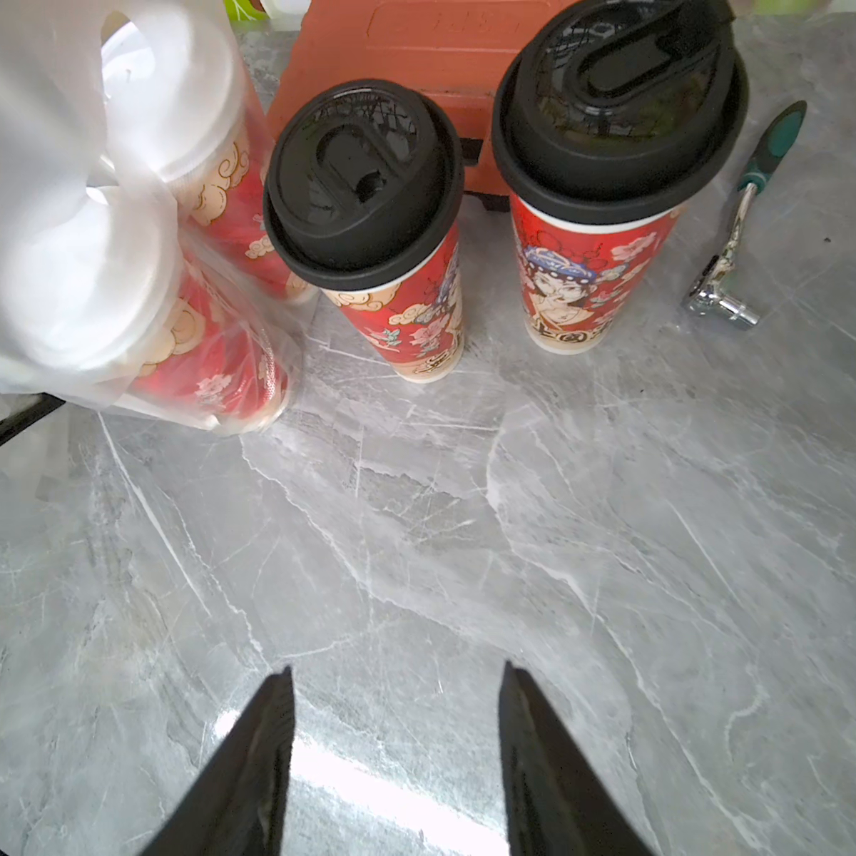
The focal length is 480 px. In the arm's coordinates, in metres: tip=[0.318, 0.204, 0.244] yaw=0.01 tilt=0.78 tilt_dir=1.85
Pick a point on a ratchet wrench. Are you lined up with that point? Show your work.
Ratchet wrench: at (740, 222)
Going straight down, the gripper lands at: (476, 615)
Gap right in the picture ≈ 0.181 m
Gap up in the picture ≈ 0.229 m
Picture right, in the arm's axes = (cos(yaw), sin(yaw)) = (cos(0.01), sin(0.01)) = (1.000, 0.010)
Picture up, in the arm's axes = (-sin(yaw), cos(yaw)) = (-0.010, 1.000)
Move = gap right × picture right + gap up × picture up = 0.181 × (1.000, 0.010) + 0.229 × (-0.010, 1.000) = (0.179, 0.231) m
New position = tip + move = (0.318, 0.204) + (0.179, 0.231) = (0.497, 0.435) m
Distance to move = √(0.179² + 0.231²) = 0.292 m
Lined up (within 0.02 m)? 0.292 ≥ 0.02, so no
